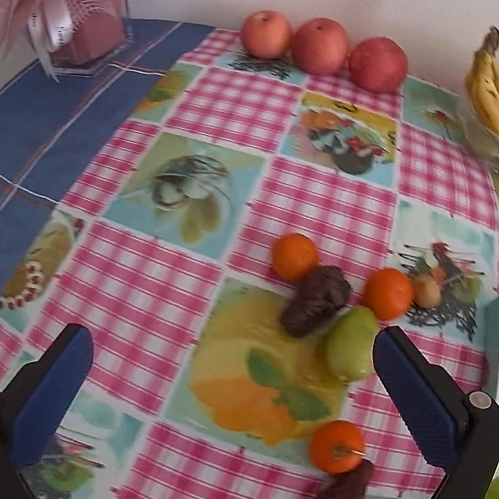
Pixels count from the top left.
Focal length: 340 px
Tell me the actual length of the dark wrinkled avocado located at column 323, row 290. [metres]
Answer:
Around 0.055m long.
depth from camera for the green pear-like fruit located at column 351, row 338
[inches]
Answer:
Around 7.7in.
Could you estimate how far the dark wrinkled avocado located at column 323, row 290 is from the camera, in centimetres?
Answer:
Its depth is about 21.2cm.
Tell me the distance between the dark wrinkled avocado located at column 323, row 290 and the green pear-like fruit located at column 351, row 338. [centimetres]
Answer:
The distance is about 3.6cm.
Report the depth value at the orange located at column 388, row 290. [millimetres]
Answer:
Approximately 215mm.
